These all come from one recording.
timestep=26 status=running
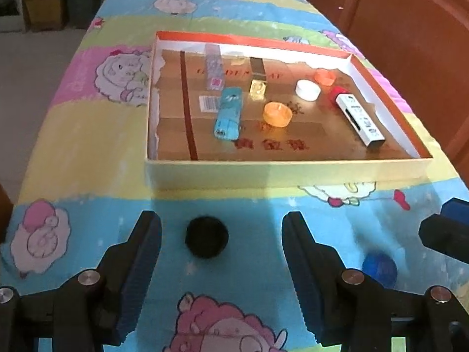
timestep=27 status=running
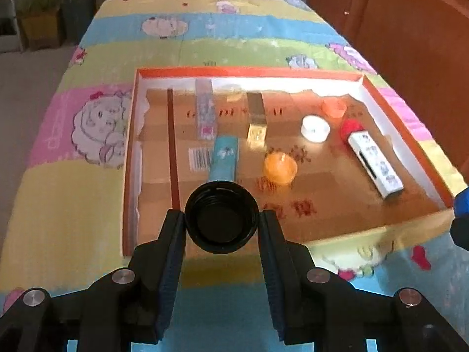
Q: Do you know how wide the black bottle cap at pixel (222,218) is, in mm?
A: ~31 mm
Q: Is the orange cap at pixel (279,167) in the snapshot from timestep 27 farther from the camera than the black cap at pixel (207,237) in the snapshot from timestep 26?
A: yes
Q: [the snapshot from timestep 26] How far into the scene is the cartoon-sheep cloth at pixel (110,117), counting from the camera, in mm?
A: ~291 mm
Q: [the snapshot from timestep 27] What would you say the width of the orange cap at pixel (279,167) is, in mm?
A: ~31 mm
